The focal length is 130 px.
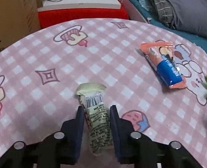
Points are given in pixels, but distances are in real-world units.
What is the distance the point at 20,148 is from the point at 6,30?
0.76 metres

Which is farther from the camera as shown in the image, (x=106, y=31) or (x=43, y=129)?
(x=106, y=31)

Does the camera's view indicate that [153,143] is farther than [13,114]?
No

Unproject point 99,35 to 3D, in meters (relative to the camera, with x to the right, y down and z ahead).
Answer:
(-0.006, -0.076, 0.200)

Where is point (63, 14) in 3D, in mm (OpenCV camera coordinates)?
(-315, -547, 915)

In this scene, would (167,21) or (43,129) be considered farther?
(167,21)

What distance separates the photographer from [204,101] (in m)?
0.16

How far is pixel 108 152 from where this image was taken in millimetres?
114

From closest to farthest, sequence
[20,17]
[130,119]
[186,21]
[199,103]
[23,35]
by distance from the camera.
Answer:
[130,119]
[199,103]
[20,17]
[23,35]
[186,21]

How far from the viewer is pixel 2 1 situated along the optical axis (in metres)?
0.40

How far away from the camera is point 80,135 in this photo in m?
0.09

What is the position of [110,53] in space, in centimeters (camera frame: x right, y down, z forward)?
(1.1, -4.3, 18.3)

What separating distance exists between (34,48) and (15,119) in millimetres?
106

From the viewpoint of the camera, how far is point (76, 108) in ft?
0.44

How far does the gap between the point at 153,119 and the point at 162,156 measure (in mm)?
75

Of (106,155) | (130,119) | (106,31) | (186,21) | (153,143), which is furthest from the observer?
(186,21)

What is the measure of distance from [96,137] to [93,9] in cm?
104.5

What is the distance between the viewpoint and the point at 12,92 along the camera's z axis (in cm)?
12.9

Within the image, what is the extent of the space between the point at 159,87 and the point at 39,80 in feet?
0.49

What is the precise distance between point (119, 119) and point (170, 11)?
90.2 centimetres

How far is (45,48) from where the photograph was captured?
0.564 feet

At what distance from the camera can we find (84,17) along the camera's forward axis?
98.6 cm

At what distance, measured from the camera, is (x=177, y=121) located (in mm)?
140
